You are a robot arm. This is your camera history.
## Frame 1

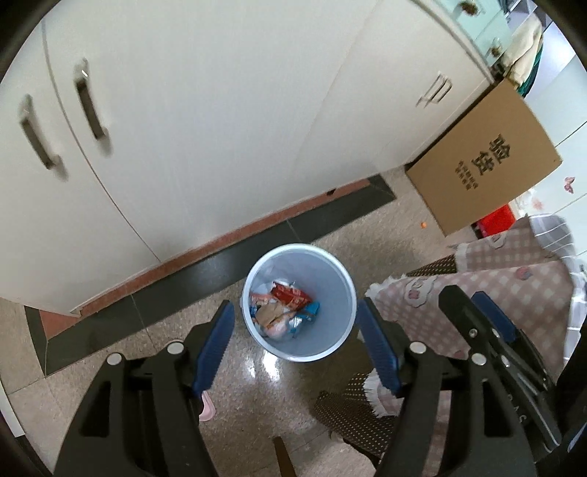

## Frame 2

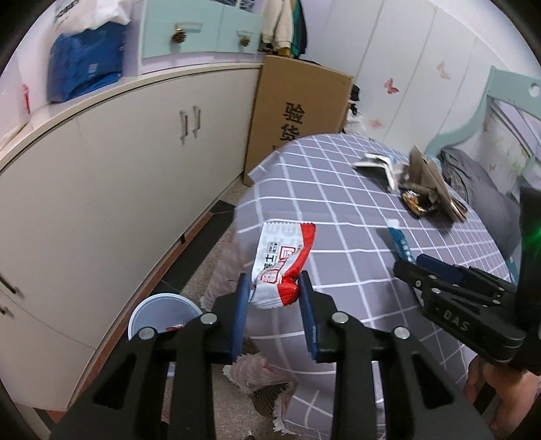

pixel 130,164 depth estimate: 46 centimeters
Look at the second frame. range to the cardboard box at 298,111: 92 centimeters
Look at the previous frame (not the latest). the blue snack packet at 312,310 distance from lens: 63 centimeters
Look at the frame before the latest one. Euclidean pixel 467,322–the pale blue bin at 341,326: 40 centimeters
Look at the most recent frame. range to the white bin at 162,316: 60 centimeters
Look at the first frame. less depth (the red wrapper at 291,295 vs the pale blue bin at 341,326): The pale blue bin
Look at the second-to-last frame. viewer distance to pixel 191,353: 7 centimeters
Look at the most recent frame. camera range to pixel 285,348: 13 centimeters
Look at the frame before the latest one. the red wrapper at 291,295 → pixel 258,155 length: 41 centimeters
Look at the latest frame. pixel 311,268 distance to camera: 16 centimeters
